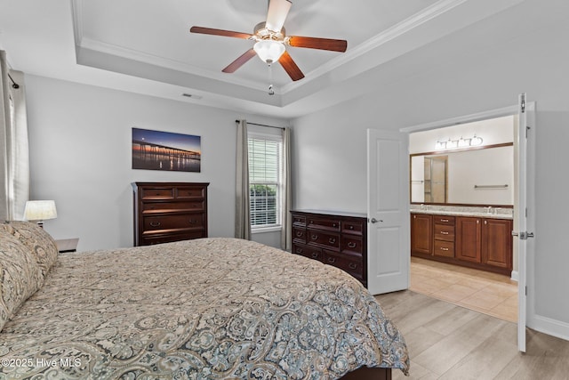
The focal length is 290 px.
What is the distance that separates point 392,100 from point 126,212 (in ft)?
13.3

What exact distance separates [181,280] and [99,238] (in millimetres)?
2989

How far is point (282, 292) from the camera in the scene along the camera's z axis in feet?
4.58

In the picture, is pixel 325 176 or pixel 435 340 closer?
pixel 435 340

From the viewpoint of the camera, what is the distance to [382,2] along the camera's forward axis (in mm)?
2617

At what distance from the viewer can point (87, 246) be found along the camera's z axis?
3807 mm

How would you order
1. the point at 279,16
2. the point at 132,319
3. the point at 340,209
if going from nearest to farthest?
the point at 132,319 < the point at 279,16 < the point at 340,209

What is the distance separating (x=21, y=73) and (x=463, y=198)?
674 cm

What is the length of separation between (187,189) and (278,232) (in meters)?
2.17

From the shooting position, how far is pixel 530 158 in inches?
107

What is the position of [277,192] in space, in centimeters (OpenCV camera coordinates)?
(-13, 5, 570)

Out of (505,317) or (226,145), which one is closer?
(505,317)

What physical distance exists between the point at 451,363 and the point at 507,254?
2.93 m

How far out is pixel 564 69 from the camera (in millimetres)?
2516

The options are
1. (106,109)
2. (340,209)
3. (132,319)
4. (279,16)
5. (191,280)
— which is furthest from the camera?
(340,209)

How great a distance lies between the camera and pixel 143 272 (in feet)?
5.73

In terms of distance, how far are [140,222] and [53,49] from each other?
2.06 meters

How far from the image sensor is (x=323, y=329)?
54.0 inches

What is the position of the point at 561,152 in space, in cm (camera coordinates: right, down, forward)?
(246, -33, 254)

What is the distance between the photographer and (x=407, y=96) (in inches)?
148

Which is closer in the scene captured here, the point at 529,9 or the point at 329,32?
the point at 529,9

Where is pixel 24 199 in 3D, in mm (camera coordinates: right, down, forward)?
(-2941, 111, 3246)

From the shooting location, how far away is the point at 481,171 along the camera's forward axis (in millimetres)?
5004
